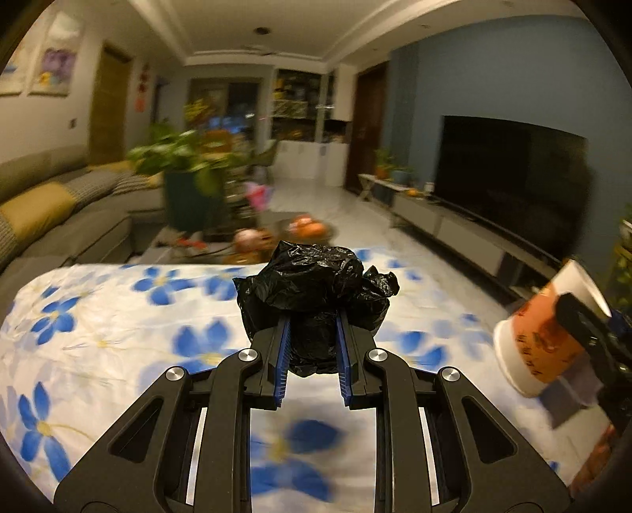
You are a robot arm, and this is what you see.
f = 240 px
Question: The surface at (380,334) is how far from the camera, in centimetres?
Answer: 25.7 cm

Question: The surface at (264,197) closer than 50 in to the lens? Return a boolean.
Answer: false

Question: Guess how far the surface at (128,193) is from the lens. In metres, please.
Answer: 1.419 m

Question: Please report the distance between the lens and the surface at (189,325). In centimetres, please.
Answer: 25.6 cm

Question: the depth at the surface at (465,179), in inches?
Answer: 67.0 in

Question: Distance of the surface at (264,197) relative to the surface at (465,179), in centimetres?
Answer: 180.6 cm

